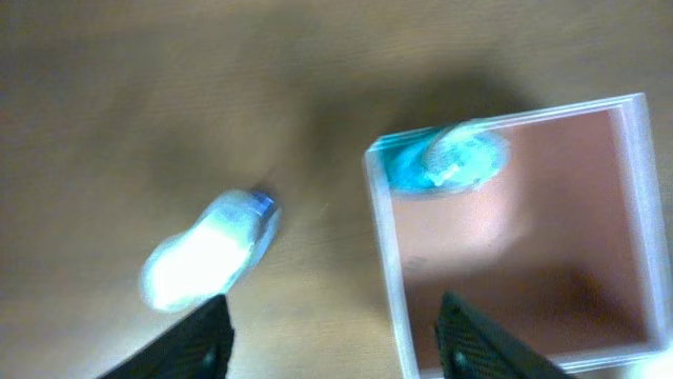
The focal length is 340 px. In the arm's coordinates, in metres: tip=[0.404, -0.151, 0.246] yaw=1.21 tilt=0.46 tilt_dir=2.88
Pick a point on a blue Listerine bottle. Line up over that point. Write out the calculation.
Blue Listerine bottle: at (202, 258)
Going straight down, the gripper lands at: (347, 223)
Offset right in the image: about -0.086 m
Offset up in the image: about -0.008 m
Image right, in the arm's axes = (cos(yaw), sin(yaw)) = (cos(1.21), sin(1.21)) = (0.353, 0.936)
Image up, in the arm's axes = (-sin(yaw), cos(yaw)) = (-0.936, 0.353)
Move = offset right * image right + offset up * image up = -0.086 * (0.353, 0.936) + (-0.008) * (-0.936, 0.353) = (-0.023, -0.083) m
Goal = tip + move = (0.404, -0.151) + (-0.023, -0.083) = (0.381, -0.234) m
Length of the move = sqrt((-0.023)^2 + (-0.083)^2) = 0.086 m
Already lined up (within 0.02 m)? 0.086 >= 0.02, so no
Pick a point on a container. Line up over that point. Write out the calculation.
Container: at (541, 243)
Going straight down, the gripper lands at: (347, 223)
Offset right in the image: about 0.194 m
Offset up in the image: about -0.018 m
Image right, in the arm's axes = (cos(yaw), sin(yaw)) = (cos(1.21), sin(1.21)) = (0.353, 0.936)
Image up, in the arm's axes = (-sin(yaw), cos(yaw)) = (-0.936, 0.353)
Move = offset right * image right + offset up * image up = 0.194 * (0.353, 0.936) + (-0.018) * (-0.936, 0.353) = (0.085, 0.175) m
Goal = tip + move = (0.404, -0.151) + (0.085, 0.175) = (0.489, 0.024) m
Length of the move = sqrt(0.085^2 + 0.175^2) = 0.195 m
Already lined up (within 0.02 m)? 0.195 >= 0.02, so no
